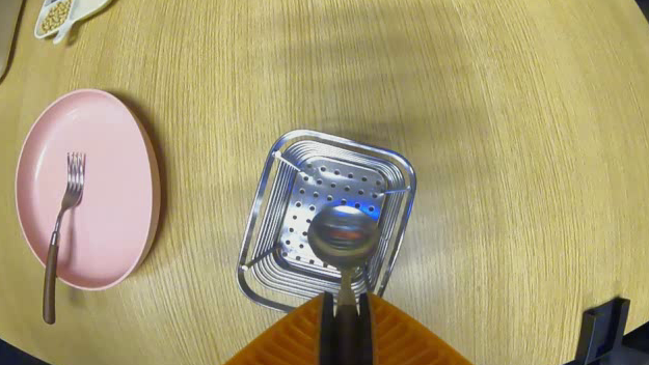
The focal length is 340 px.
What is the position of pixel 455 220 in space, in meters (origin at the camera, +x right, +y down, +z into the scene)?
(0.105, 0.036, 0.261)

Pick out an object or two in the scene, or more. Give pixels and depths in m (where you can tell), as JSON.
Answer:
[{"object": "fork", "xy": [61, 221], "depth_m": 0.278}, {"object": "pink plate", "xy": [115, 133], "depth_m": 0.278}, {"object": "round wooden table", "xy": [505, 117], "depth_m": 0.258}, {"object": "spoon", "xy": [344, 236]}, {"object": "metal cutlery holder", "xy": [297, 174], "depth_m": 0.264}]

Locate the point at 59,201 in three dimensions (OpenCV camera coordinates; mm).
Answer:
(-281, 29, 280)

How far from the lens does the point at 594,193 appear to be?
248mm

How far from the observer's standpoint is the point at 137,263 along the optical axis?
0.822ft

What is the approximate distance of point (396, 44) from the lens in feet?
0.89

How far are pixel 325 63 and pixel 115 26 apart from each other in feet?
0.86

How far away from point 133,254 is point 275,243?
5.28 inches

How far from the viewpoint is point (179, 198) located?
28.0cm

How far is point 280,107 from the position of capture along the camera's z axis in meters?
0.28

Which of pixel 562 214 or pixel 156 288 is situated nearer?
pixel 562 214

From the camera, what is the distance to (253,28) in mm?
285

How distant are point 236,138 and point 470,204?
0.20 meters

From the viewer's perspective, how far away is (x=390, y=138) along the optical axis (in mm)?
268

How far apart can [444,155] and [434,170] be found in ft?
0.06

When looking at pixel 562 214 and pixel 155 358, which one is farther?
pixel 155 358

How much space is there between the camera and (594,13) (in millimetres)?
245
